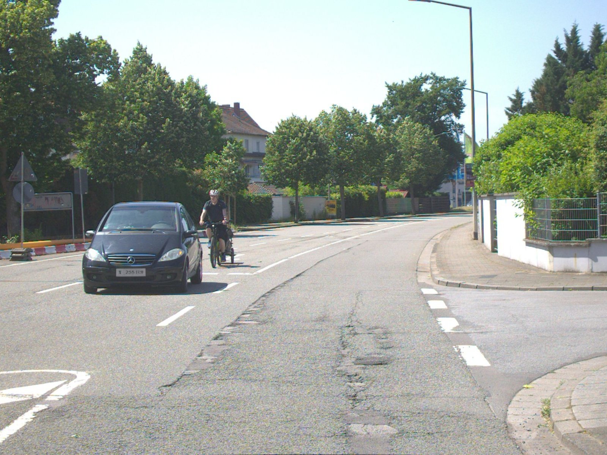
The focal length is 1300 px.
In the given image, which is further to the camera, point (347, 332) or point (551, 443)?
point (347, 332)

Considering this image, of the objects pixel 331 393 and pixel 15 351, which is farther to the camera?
pixel 15 351

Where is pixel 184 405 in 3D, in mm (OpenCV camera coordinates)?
(-923, 1367, 10073)

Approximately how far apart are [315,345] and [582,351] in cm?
282

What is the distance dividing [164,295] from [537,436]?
13120 millimetres

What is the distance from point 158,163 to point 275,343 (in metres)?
48.1

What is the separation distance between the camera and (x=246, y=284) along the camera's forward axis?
24.6 m

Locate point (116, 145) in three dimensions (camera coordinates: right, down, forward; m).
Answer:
(-8.98, -3.90, 62.34)

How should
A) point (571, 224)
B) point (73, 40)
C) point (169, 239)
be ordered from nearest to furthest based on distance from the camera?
1. point (169, 239)
2. point (571, 224)
3. point (73, 40)

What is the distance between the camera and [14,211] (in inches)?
2279

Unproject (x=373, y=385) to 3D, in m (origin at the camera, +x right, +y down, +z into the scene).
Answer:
(0.60, 1.34, 11.13)

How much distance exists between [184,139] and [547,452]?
53970mm

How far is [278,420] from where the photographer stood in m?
9.35

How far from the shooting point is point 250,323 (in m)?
16.6

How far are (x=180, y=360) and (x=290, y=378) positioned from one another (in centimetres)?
168

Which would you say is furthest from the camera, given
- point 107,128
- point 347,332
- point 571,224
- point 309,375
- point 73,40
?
point 107,128

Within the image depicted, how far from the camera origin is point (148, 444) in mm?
8454

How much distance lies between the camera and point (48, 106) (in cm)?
5285

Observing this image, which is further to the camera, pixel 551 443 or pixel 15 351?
pixel 15 351

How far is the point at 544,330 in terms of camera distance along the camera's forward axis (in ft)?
49.7

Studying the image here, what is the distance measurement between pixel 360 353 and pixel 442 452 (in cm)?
490

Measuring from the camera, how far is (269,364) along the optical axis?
1255 cm

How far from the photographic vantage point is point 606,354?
1296 centimetres
